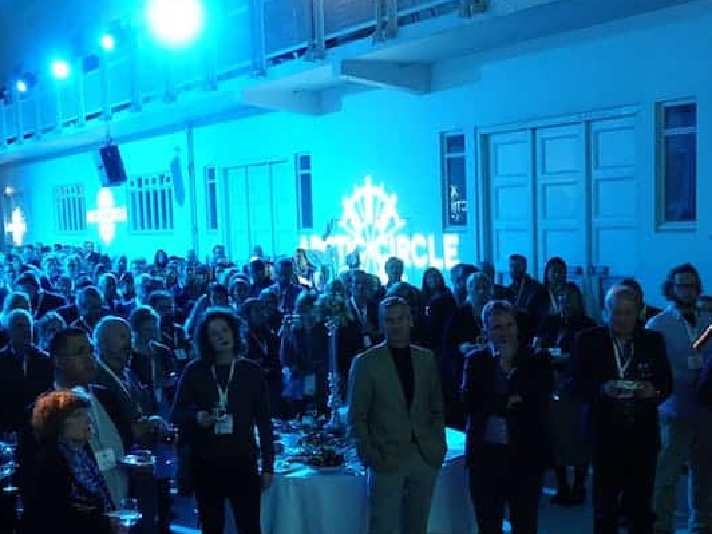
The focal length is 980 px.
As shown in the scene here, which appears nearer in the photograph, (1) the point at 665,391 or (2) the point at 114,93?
(1) the point at 665,391

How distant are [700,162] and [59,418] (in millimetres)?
7759

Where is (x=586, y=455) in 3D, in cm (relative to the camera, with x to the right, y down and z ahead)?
(170, 142, 752)

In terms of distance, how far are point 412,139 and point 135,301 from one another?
4.89m

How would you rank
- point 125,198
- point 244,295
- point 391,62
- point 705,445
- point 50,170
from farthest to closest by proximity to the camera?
point 50,170
point 125,198
point 391,62
point 244,295
point 705,445

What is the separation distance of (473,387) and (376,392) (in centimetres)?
60

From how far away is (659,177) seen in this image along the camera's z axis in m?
10.5

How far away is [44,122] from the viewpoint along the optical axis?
876 inches

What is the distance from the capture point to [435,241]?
1366 cm

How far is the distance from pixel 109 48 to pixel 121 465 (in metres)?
17.2

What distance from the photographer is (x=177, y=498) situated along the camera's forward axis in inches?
323

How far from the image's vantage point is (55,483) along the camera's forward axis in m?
3.77

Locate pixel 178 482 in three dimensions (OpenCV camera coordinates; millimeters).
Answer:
(-1068, 1301, 5787)

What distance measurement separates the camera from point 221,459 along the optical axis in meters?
5.43

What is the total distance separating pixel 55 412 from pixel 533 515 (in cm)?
305

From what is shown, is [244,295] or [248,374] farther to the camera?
[244,295]

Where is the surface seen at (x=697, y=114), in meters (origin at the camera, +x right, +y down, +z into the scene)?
(3.21, -1.42, 10.06)

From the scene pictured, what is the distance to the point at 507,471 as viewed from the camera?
5.72 metres

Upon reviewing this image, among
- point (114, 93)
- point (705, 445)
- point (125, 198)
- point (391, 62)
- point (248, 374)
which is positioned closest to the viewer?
point (248, 374)

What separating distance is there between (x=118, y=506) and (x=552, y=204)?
8280 millimetres

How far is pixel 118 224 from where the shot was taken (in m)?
23.3

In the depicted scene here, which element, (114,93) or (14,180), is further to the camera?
(14,180)

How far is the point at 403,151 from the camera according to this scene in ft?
46.5
